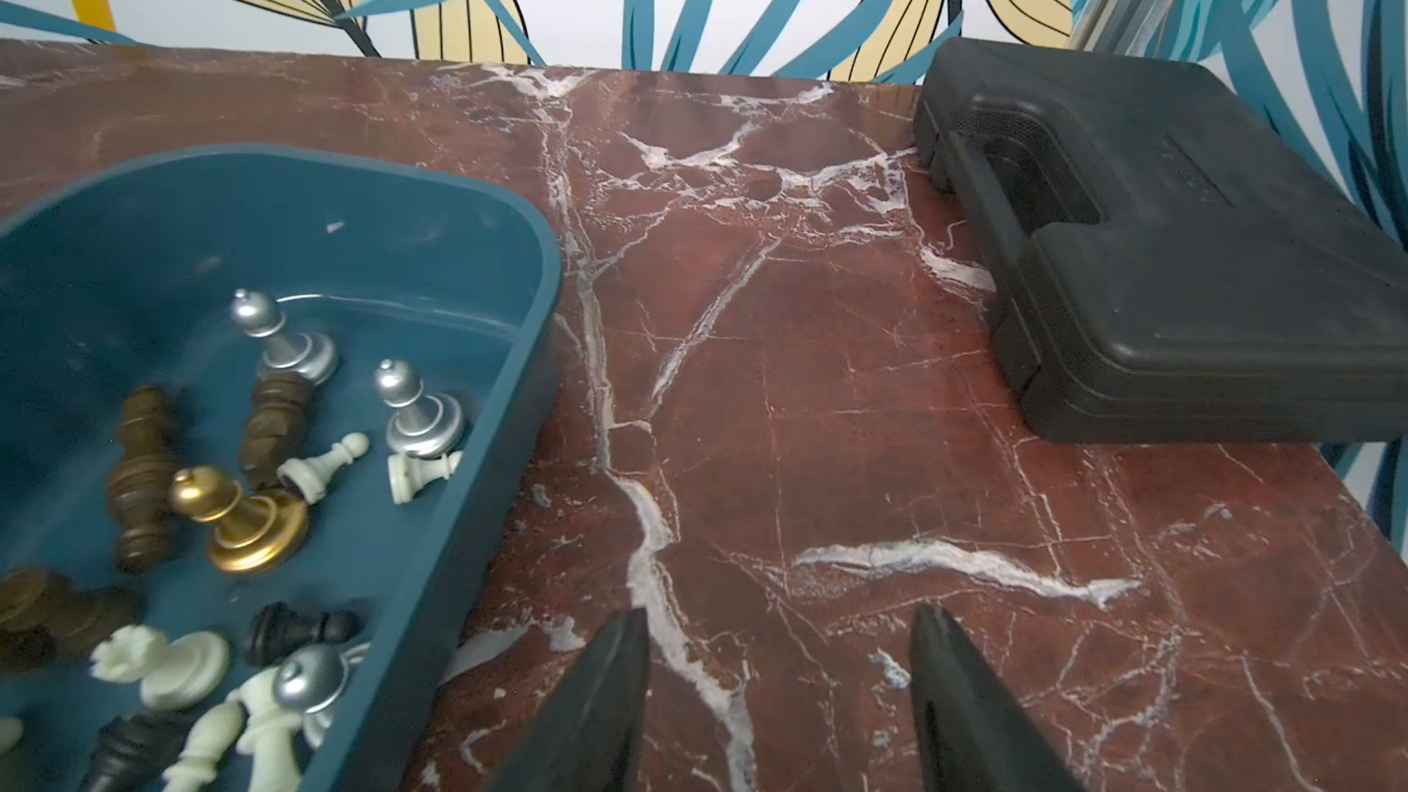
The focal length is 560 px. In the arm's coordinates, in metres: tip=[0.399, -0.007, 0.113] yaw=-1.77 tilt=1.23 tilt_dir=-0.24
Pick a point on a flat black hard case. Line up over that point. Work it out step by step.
Flat black hard case: at (1197, 245)
Where the gripper would land: (740, 744)
Offset right in the image ~ 0.180 m
Offset up in the image ~ 0.156 m
Image right, in the arm's axes = (cos(yaw), sin(yaw)) = (cos(-1.77), sin(-1.77)) = (-0.198, -0.980)
Image up, in the arm's axes = (-sin(yaw), cos(yaw)) = (0.980, -0.198)
Move = offset right * image right + offset up * image up = 0.180 * (-0.198, -0.980) + 0.156 * (0.980, -0.198) = (0.117, -0.207) m
New position = tip + move = (0.399, -0.007) + (0.117, -0.207) = (0.516, -0.214) m
Distance to move = sqrt(0.117**2 + (-0.207)**2) = 0.238 m
Lined up before moving (within 0.02 m)? 0.238 >= 0.02, so no
